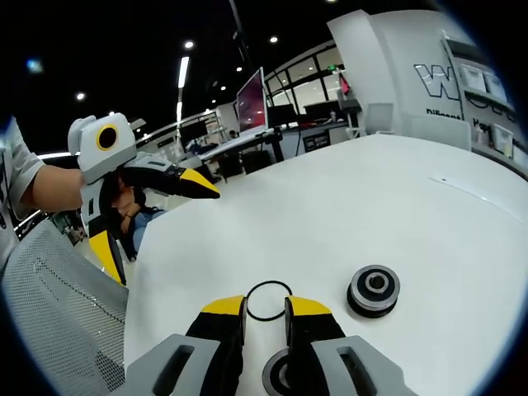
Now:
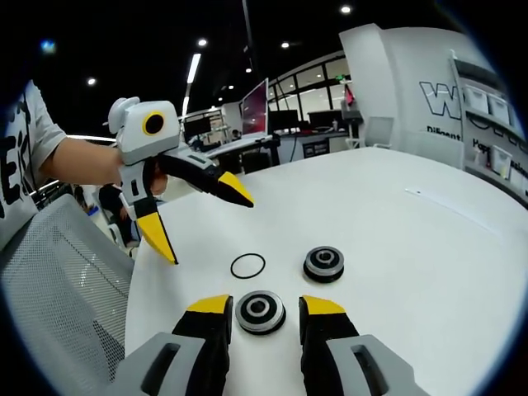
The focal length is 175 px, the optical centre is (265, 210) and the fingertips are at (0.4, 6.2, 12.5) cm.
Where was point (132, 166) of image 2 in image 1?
[93, 184]
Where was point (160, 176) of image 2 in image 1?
[125, 190]
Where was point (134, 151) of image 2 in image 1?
[91, 169]
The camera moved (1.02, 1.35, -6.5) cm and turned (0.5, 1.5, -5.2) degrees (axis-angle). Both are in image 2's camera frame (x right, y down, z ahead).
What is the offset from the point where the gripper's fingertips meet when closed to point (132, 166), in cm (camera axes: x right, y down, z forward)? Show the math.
In image 1: (93, 184)
Lens distortion: too large to triangulate
Depth ≈ 14.9 cm
Right of the camera ≈ -14.8 cm
Down from the camera ≈ -5.0 cm
From the fingertips = (right, down, depth) − fingertips = (-14.8, -5.0, 14.9) − (0.4, 6.2, 12.5) = (-15.2, -11.2, 2.4) cm
Would closing now pinch that exact spot? no
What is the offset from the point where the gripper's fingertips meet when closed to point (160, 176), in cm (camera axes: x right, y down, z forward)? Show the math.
In image 1: (125, 190)
Lens distortion: too large to triangulate
Depth ≈ 19.9 cm
Right of the camera ≈ -13.9 cm
Down from the camera ≈ -4.5 cm
From the fingertips = (right, down, depth) − fingertips = (-13.9, -4.5, 19.9) − (0.4, 6.2, 12.5) = (-14.3, -10.7, 7.4) cm
Would closing now pinch that exact spot? no
